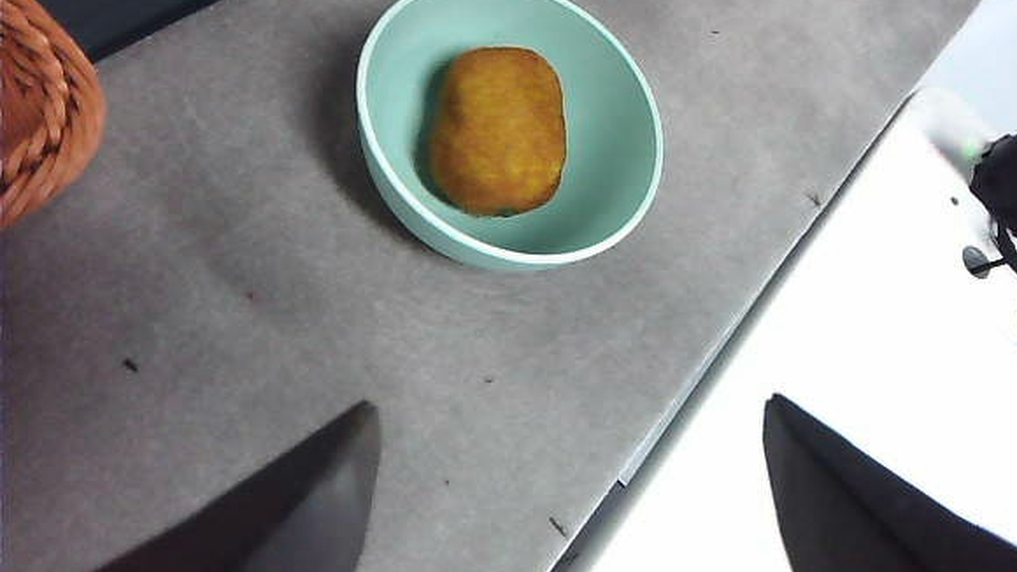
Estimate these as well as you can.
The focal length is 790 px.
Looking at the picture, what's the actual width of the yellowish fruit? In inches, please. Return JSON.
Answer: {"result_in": 2}
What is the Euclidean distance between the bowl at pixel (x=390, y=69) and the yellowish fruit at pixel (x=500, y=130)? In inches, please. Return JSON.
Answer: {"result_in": 2}
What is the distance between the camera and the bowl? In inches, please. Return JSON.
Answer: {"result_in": 12}
